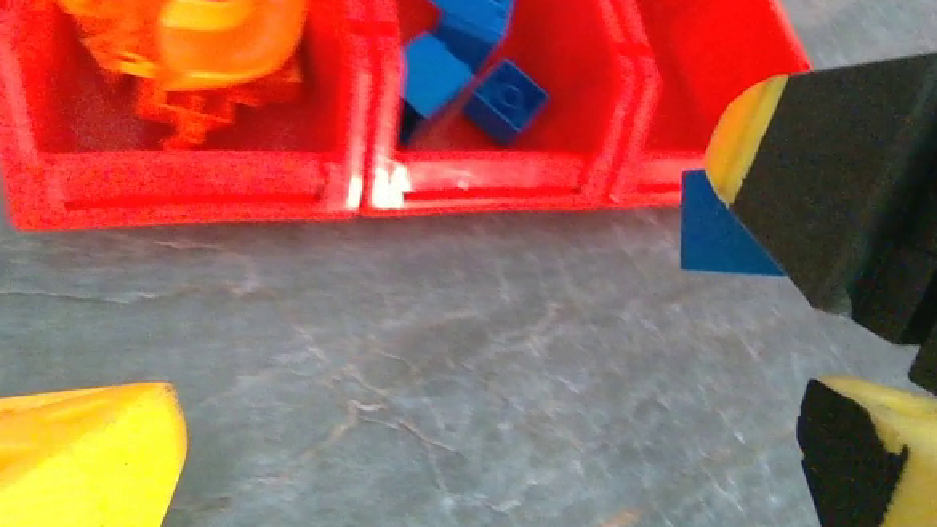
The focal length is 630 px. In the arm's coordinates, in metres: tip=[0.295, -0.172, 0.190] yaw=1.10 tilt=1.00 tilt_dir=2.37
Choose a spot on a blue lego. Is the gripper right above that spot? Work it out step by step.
Blue lego: at (503, 106)
Where the gripper would land: (298, 468)
Gap right in the picture: about 0.076 m
Gap up in the picture: about 0.166 m
Picture right, in the arm's axes = (cos(yaw), sin(yaw)) = (cos(1.10), sin(1.10)) = (0.454, 0.891)
Picture up, in the arm's axes = (-sin(yaw), cos(yaw)) = (-0.891, 0.454)
Move = gap right * picture right + gap up * picture up = 0.076 * (0.454, 0.891) + 0.166 * (-0.891, 0.454) = (-0.113, 0.143) m
New position = tip + move = (0.295, -0.172) + (-0.113, 0.143) = (0.182, -0.029) m
Length of the move = sqrt((-0.113)^2 + 0.143^2) = 0.182 m
Lined up (within 0.02 m)? 0.182 >= 0.02, so no
